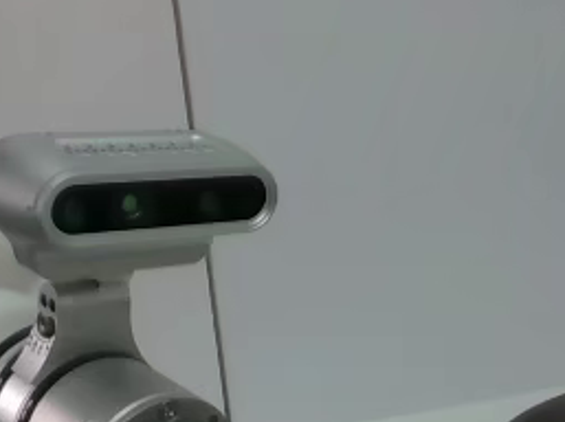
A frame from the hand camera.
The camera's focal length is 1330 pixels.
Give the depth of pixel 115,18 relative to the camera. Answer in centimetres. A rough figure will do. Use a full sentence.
Looking through the camera, pixel 115,18 is about 86 centimetres away.
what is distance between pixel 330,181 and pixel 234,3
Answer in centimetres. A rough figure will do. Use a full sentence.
The straight-line distance between pixel 330,181 and pixel 234,3 is 13 centimetres.
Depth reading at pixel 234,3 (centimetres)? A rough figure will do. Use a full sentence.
The camera is separated from pixel 234,3 by 88 centimetres.
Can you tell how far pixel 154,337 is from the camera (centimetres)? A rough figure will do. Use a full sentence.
Along the camera's viewing axis, pixel 154,337 is 88 centimetres out.
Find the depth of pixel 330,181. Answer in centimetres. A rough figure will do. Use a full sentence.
From the lens, pixel 330,181 is about 90 centimetres away.
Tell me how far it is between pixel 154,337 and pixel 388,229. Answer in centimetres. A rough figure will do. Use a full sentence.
The direct distance between pixel 154,337 and pixel 388,229 works out to 17 centimetres.
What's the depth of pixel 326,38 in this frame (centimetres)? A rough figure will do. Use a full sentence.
The photo places pixel 326,38 at a depth of 89 centimetres.
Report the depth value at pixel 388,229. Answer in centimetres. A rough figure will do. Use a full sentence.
The z-distance from the camera to pixel 388,229 is 91 centimetres.
